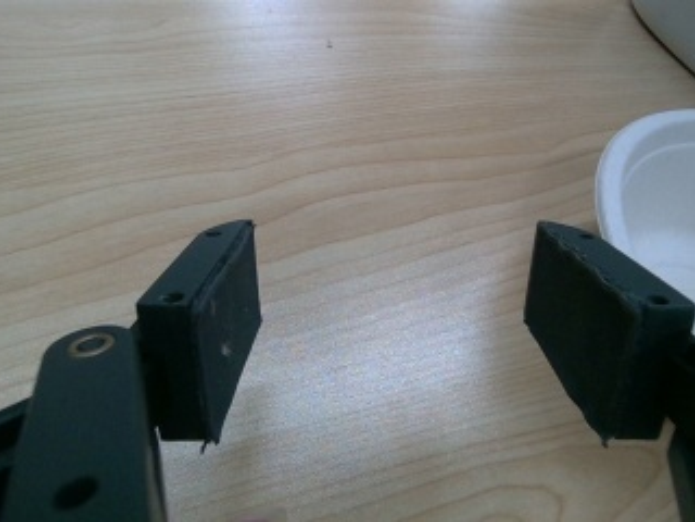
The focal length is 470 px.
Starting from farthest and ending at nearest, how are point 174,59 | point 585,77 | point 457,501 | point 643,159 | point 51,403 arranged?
point 585,77 → point 174,59 → point 643,159 → point 457,501 → point 51,403

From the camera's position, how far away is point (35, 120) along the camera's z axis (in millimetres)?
175

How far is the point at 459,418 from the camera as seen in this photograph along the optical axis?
0.135 m

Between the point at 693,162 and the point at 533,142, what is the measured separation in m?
0.063

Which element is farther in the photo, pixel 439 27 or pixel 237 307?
pixel 439 27

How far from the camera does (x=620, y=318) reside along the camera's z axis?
0.241 ft

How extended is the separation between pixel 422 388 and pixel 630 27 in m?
0.279

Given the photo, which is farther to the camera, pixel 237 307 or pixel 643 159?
pixel 643 159

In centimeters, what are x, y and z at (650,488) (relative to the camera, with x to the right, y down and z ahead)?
(8.7, 6.5, 13.1)

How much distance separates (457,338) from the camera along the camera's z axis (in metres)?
0.149

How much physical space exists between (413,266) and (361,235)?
0.070 feet

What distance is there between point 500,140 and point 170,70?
5.72 inches

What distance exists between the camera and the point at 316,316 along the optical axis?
147mm

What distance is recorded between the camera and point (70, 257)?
0.146m

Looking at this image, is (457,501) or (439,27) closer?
(457,501)

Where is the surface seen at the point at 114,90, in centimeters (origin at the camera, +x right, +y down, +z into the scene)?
(-9.3, -6.8, 18.9)

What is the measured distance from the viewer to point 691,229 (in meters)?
0.176

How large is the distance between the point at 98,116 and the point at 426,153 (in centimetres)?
12.8

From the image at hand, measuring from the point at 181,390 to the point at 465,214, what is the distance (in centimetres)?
13.1

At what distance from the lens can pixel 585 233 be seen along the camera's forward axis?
3.74 inches

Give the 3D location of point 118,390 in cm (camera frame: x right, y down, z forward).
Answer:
(-3.0, 1.7, 6.2)

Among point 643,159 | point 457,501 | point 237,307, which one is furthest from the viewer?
point 643,159

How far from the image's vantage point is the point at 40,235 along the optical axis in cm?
14.9
